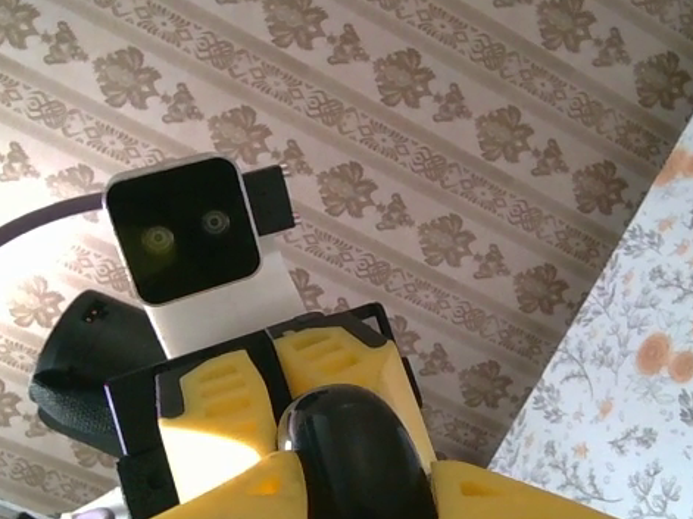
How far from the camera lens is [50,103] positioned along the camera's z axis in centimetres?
64.3

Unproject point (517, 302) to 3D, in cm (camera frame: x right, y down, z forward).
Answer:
(21.4, 5.4, 71.3)

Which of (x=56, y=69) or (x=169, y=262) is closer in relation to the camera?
(x=169, y=262)

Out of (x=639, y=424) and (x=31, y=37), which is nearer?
(x=639, y=424)

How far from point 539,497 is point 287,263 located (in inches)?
24.60

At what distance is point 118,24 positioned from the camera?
0.63m

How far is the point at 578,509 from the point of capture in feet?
0.23

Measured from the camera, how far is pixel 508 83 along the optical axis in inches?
25.96

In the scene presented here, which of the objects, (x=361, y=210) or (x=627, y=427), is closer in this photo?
(x=627, y=427)

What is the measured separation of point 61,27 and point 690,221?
674 mm

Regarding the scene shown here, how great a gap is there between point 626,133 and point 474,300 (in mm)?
270

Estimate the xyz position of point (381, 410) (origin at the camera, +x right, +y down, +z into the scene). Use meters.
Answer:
(0.006, 0.024, 0.091)

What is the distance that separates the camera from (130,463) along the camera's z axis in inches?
6.96

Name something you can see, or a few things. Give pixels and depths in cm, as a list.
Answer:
- charging case [350, 434]: 8.6 cm

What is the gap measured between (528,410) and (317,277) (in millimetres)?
291

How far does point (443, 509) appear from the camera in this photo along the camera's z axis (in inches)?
2.94

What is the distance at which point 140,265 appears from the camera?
17.9 centimetres

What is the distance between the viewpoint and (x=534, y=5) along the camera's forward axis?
0.64 metres
